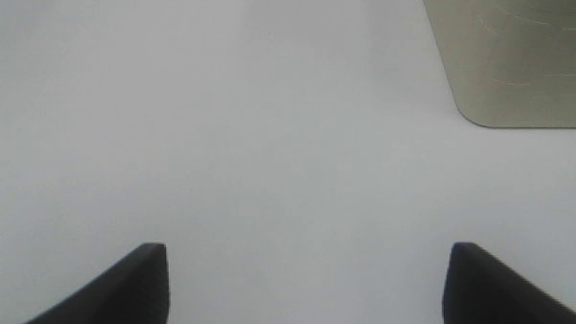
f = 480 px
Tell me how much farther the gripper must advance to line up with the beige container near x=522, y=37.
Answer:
That'd be 11.0 inches.
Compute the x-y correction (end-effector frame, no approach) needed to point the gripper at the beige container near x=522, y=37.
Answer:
Just 6.8 inches to the right and 0.9 inches up.
